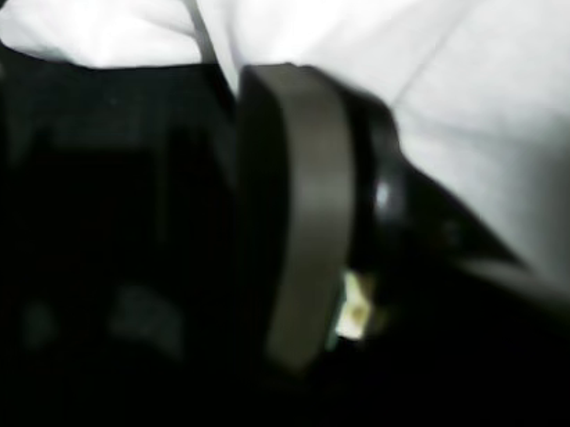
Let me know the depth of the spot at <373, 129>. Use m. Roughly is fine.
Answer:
About 0.09 m.
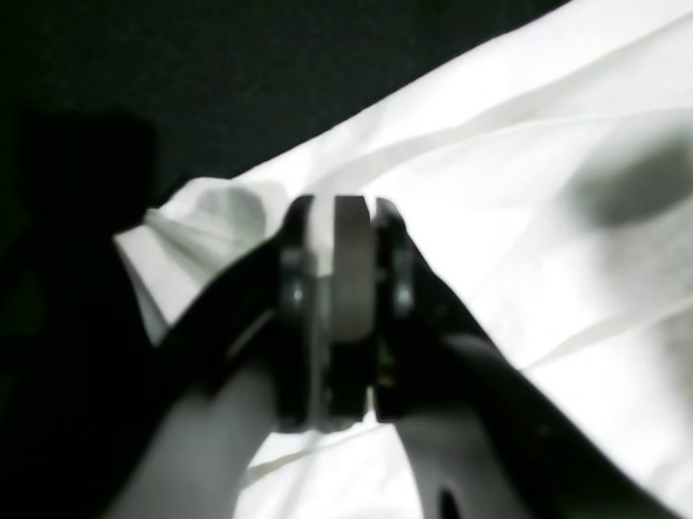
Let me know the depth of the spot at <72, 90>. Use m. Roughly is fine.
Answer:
About 0.18 m.
